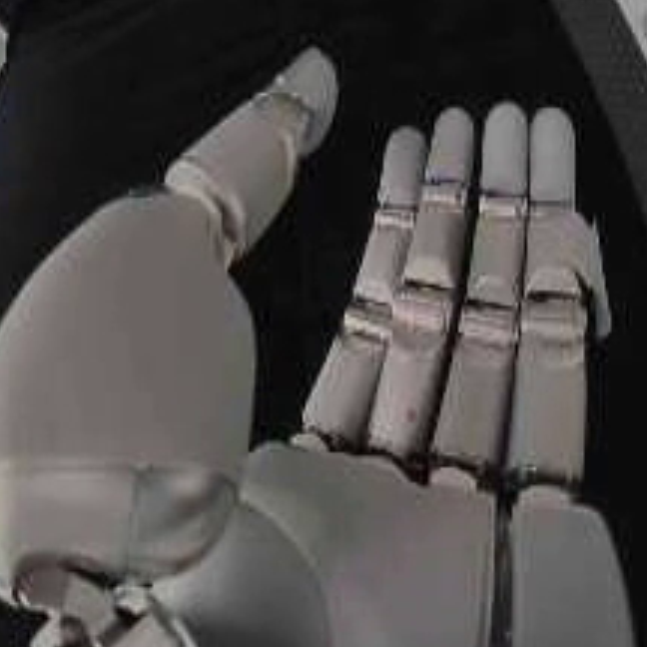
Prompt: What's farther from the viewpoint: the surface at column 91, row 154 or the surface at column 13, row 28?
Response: It's the surface at column 13, row 28.

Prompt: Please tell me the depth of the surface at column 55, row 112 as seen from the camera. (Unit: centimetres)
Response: That's 104.1 centimetres.

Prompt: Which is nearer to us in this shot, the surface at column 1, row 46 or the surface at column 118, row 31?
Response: That would be the surface at column 118, row 31.

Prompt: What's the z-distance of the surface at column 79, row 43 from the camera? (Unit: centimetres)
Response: It's roughly 105.8 centimetres from the lens.

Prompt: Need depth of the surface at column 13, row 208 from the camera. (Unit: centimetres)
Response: 102.9 centimetres or so.

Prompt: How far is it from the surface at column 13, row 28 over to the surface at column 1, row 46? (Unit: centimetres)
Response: It's about 8.0 centimetres.

